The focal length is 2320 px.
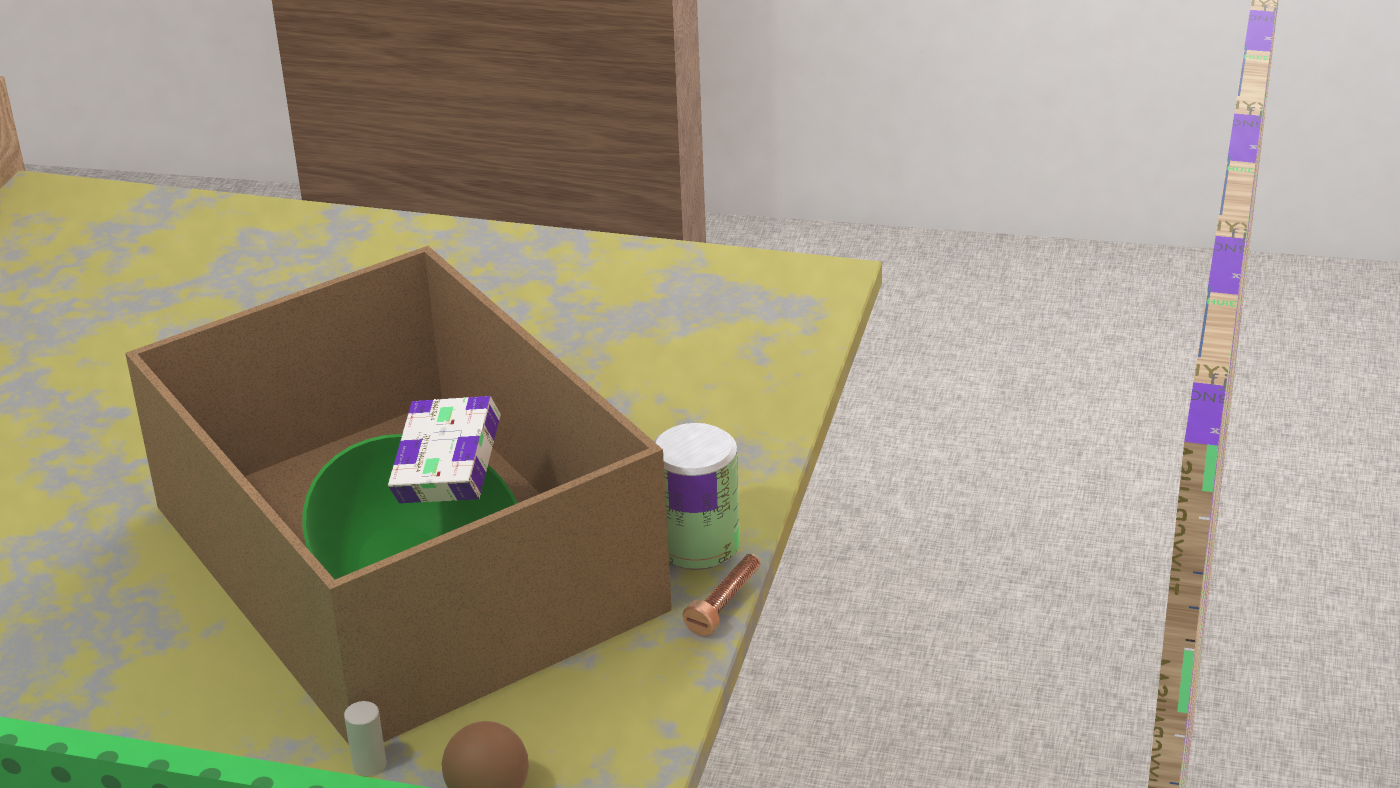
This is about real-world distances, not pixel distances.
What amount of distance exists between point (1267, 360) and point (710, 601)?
7.209ft

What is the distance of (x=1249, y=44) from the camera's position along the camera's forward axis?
1.823 metres

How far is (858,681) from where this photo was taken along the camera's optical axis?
3.296m

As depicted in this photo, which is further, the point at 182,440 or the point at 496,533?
the point at 182,440

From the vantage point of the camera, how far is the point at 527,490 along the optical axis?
2122 millimetres

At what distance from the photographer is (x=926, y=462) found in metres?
3.718

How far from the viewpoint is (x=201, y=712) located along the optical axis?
1895 millimetres

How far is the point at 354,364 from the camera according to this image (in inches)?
85.29

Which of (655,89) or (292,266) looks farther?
(655,89)

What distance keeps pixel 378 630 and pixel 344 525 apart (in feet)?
0.726

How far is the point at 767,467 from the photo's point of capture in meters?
2.144

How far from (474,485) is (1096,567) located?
174.5 centimetres

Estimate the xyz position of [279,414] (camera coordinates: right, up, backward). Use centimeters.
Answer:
(-38.8, -1.9, -214.4)

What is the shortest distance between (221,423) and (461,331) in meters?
0.233

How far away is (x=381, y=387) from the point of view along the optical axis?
219.7cm

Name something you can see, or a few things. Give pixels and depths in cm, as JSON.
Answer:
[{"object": "cylinder", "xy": [365, 738], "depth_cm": 180.4}, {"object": "ball", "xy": [485, 757], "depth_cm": 175.4}]

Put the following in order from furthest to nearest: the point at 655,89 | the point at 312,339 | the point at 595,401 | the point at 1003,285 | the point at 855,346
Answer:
the point at 1003,285 > the point at 655,89 > the point at 855,346 > the point at 312,339 > the point at 595,401

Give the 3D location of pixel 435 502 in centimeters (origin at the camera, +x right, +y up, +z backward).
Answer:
(-23.2, -9.5, -203.6)
